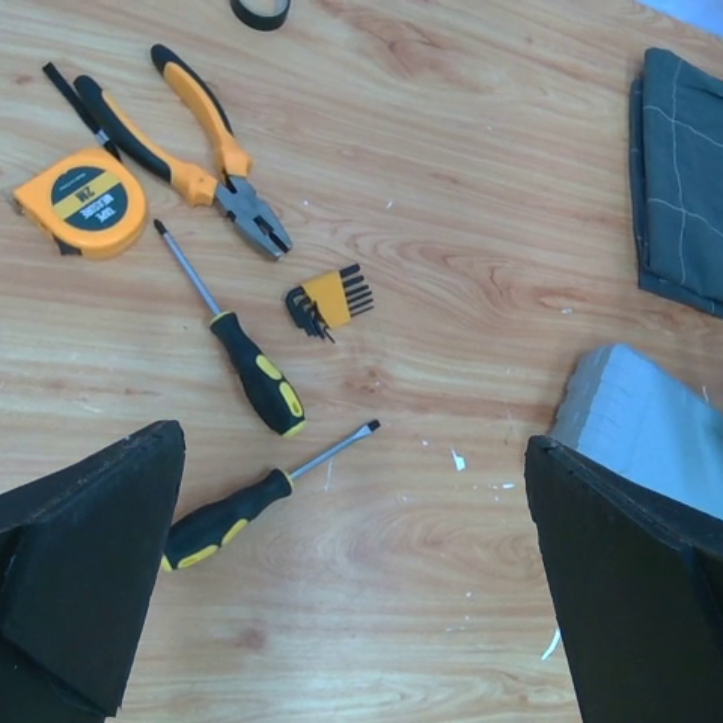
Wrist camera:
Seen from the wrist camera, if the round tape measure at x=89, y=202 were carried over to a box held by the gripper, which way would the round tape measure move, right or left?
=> Right
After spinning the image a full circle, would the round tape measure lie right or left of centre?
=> Left
